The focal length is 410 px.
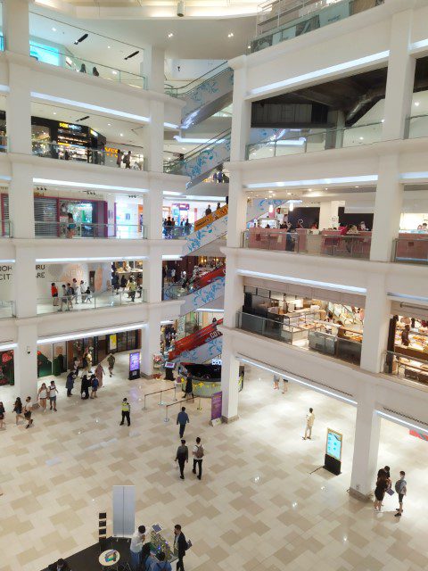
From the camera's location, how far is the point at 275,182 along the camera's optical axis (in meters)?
12.2

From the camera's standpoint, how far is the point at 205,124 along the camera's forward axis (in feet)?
68.1

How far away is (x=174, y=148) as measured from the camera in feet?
89.6

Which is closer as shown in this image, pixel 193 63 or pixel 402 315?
pixel 402 315

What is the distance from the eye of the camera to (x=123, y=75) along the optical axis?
1781cm

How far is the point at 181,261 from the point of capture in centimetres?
3122

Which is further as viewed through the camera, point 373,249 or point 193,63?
point 193,63

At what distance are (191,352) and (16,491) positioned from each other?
31.9ft

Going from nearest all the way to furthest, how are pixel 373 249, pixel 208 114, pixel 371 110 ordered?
1. pixel 373 249
2. pixel 371 110
3. pixel 208 114

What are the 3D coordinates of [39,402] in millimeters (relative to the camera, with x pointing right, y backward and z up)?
(-6332, -14859, -4259)

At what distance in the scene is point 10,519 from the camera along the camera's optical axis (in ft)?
30.4

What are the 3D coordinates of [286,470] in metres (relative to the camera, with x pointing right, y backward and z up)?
(2.06, -11.58, -5.24)

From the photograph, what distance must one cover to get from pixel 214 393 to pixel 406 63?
11618 mm

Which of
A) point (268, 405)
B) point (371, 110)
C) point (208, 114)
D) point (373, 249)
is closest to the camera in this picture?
point (373, 249)

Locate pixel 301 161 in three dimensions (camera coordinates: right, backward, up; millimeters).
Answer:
(2414, -11242, 3418)

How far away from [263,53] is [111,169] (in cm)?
709

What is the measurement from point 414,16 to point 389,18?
22.5 inches

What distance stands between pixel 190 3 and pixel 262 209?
28.0ft

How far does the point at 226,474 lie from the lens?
1127 cm

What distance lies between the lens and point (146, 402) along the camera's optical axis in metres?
15.7

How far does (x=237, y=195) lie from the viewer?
1337cm

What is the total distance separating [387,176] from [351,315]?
1000cm

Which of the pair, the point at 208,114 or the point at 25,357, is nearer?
the point at 25,357
